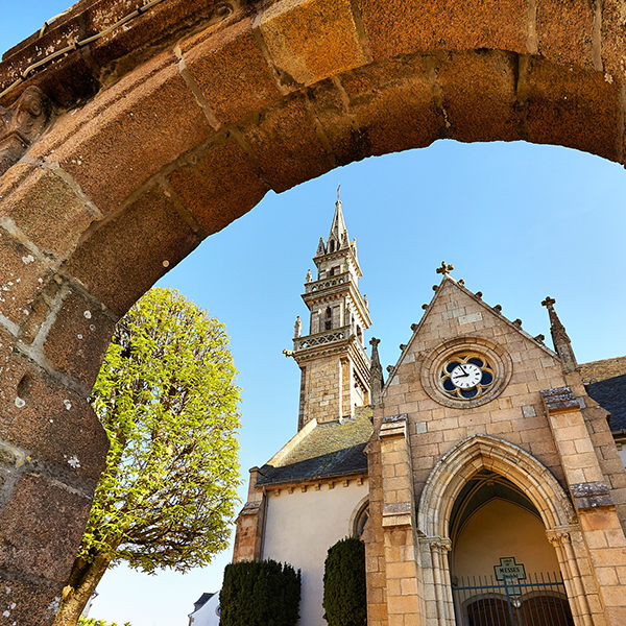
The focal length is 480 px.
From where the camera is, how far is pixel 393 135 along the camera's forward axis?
7.17 ft

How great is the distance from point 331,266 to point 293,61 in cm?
3203

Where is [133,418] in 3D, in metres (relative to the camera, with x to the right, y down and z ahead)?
(-4.16, 2.45, 11.21)

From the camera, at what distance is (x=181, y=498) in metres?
12.2

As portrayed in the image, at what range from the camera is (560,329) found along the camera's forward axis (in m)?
11.8

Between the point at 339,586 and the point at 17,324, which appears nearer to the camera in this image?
the point at 17,324

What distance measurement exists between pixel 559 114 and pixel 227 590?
1538 cm

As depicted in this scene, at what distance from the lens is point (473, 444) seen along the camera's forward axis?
10.7 metres

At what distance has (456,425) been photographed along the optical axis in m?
11.1

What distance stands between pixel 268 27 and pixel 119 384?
36.1 feet

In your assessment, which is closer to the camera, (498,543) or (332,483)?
(498,543)

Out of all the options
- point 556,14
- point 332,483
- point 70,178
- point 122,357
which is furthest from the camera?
point 332,483

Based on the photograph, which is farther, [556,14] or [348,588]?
[348,588]

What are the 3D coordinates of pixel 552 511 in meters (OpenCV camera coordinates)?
(4.63, 3.84, 9.38)

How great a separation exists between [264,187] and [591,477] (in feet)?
31.1

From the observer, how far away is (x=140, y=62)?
218 centimetres

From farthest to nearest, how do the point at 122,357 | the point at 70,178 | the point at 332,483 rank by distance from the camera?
1. the point at 332,483
2. the point at 122,357
3. the point at 70,178

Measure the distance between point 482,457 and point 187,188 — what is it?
33.5 ft

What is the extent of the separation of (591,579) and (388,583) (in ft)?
11.6

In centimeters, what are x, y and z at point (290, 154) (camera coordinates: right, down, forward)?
(-10, -73, 225)

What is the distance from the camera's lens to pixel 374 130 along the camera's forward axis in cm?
218

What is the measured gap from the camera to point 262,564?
14422 millimetres

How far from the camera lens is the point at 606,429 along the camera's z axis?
9867mm
